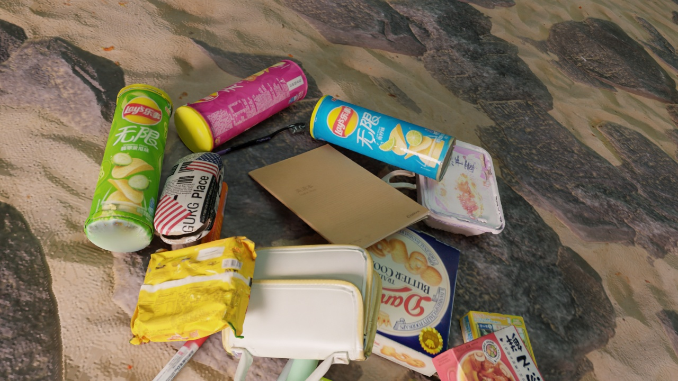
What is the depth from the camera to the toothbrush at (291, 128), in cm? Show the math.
Edge pixels: (215, 152), (305, 126)
Real span across the line of sight ≈ 14.0 cm
Apparent span = √((305 - 215)² + (152 - 126)²) = 94 px
Focal length ≈ 490 px
Depth = focal length · real span / apparent span = 490 · 14.0 / 94 = 73.0 cm
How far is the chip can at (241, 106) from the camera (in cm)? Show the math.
Edge pixels: (178, 135), (306, 77)
Real span across the line of sight ≈ 20.8 cm
Apparent span = √((306 - 178)² + (135 - 77)²) = 141 px
Depth = focal length · real span / apparent span = 490 · 20.8 / 141 = 72.3 cm
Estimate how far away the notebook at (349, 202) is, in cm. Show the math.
Edge pixels: (249, 173), (427, 214)
Real span across the line of sight ≈ 25.1 cm
Apparent span = √((427 - 249)² + (214 - 173)²) = 183 px
Depth = focal length · real span / apparent span = 490 · 25.1 / 183 = 67.2 cm
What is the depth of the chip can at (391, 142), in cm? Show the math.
Edge pixels: (311, 114), (449, 161)
Real span across the line of sight ≈ 21.9 cm
Apparent span = √((449 - 311)² + (161 - 114)²) = 146 px
Depth = focal length · real span / apparent span = 490 · 21.9 / 146 = 73.5 cm
